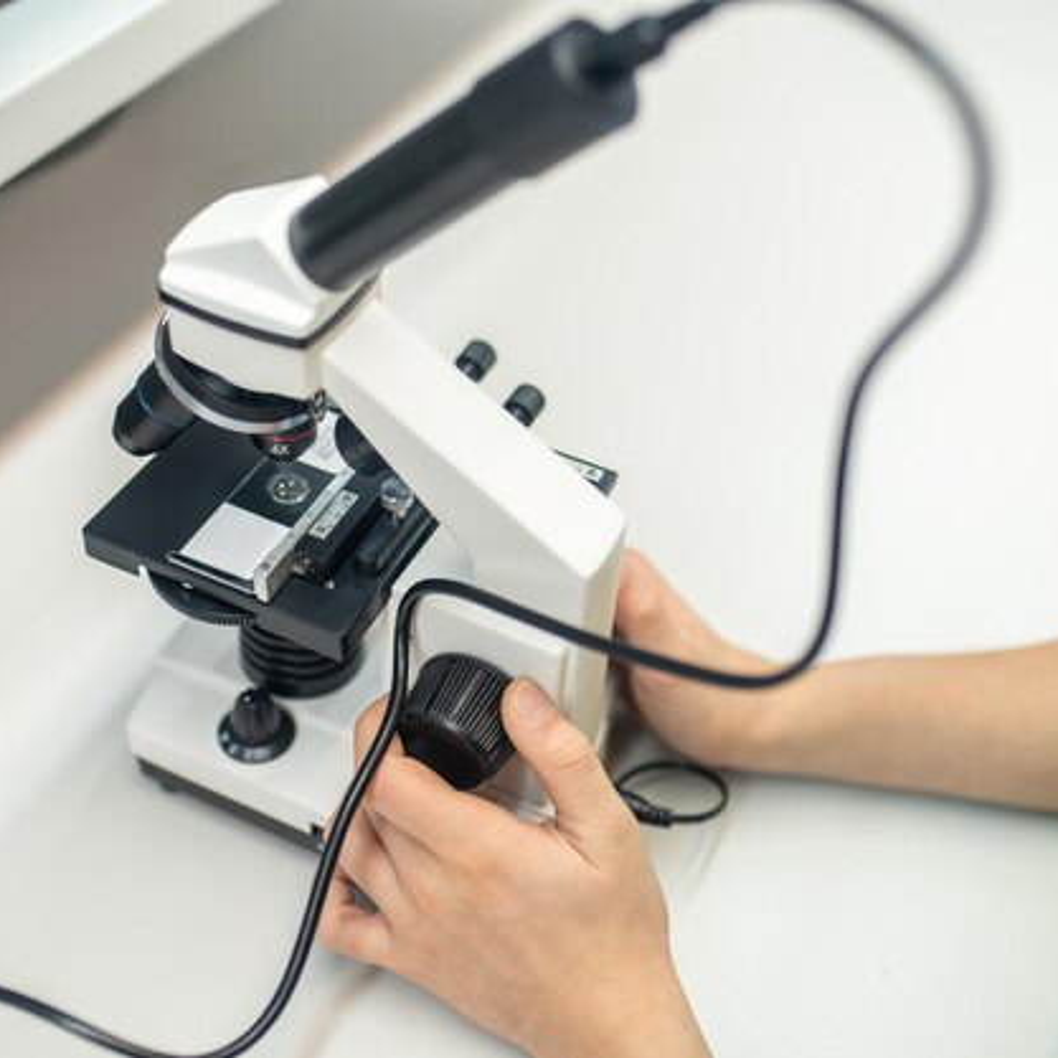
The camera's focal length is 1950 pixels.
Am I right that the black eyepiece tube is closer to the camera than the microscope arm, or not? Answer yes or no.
yes
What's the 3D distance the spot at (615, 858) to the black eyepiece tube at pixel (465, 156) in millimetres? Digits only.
273
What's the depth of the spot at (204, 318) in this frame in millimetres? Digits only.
646
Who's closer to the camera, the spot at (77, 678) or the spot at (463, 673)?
spot at (463, 673)
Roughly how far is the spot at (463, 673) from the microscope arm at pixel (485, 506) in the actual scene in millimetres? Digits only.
80
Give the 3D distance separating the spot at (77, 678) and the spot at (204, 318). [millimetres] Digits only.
264
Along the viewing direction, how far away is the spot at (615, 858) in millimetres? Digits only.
711
